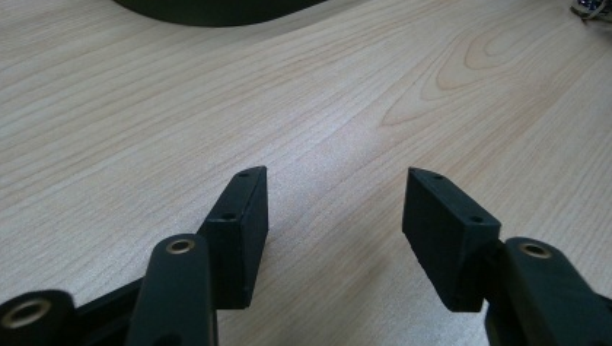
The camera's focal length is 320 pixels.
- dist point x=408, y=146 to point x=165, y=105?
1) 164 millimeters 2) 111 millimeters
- 2)
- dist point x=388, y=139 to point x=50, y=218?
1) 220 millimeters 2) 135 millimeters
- 2)
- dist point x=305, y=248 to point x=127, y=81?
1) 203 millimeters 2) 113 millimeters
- 2)
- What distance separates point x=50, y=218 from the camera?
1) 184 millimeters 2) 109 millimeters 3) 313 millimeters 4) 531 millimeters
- 2)
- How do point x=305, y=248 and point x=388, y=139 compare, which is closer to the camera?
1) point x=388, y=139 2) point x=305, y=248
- 2)
